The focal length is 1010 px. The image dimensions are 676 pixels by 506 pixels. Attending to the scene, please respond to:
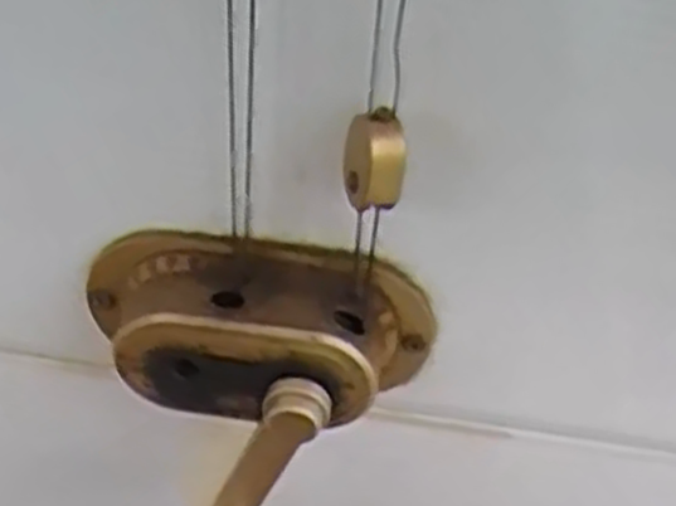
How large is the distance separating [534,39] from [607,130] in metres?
0.048

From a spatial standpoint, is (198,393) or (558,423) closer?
(198,393)

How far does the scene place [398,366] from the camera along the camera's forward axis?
40.7 centimetres

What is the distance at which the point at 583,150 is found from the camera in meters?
0.375

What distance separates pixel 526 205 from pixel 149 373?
0.515 feet

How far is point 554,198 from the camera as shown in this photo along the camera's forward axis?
0.384m

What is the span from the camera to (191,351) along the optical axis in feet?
1.214

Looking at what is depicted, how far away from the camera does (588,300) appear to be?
40.3cm

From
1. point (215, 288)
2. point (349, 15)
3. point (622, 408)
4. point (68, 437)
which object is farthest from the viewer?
point (68, 437)

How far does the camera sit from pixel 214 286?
14.77 inches

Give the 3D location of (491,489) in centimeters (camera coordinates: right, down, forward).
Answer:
(6.9, 10.6, 44.9)

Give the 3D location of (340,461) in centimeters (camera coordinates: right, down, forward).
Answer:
(0.1, 9.2, 44.2)

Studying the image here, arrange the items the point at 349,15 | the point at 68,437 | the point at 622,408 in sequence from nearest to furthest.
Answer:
the point at 349,15
the point at 622,408
the point at 68,437

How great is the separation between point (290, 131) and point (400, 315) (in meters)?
0.085

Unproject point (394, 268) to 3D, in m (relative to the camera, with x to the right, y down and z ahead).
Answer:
(0.021, 0.006, 0.377)

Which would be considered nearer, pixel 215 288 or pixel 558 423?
pixel 215 288

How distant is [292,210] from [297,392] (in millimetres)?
67

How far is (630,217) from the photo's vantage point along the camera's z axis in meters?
0.390

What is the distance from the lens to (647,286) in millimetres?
399

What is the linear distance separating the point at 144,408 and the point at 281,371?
10.0 cm

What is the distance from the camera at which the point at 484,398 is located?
42.3cm

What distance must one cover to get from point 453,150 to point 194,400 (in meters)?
0.137

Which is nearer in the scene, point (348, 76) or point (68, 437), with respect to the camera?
point (348, 76)
